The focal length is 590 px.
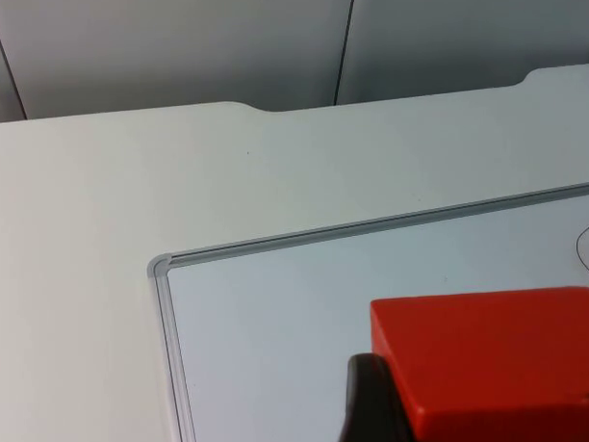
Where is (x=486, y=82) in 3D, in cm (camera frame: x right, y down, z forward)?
(27.8, -20.0, 86.2)

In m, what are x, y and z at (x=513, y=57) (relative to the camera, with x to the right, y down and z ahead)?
(0.307, -0.230, 0.837)

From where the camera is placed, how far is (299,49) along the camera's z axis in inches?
29.17

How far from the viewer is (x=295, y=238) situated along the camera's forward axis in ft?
1.91

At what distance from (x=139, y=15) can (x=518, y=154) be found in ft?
1.52

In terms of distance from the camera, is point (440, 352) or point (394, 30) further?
point (394, 30)

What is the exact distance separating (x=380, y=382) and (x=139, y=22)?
0.65 meters

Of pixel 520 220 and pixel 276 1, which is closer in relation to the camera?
pixel 520 220

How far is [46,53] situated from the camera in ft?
2.20

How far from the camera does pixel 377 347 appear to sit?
0.13m

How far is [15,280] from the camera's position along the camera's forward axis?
0.53 m

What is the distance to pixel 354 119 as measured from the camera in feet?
2.36

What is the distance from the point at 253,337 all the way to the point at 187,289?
0.254 feet

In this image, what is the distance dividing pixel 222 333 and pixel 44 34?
395mm

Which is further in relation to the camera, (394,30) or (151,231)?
(394,30)

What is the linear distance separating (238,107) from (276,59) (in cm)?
8.4

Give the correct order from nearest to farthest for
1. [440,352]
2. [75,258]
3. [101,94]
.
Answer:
[440,352] → [75,258] → [101,94]

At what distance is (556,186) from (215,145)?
0.39 m

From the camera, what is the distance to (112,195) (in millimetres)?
604

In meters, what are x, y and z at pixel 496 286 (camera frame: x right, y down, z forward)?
(0.192, 0.062, 0.564)

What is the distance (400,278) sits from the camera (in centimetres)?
56.0

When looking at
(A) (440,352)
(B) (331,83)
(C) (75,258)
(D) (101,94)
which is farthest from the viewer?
(B) (331,83)

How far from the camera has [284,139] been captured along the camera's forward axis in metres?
0.69
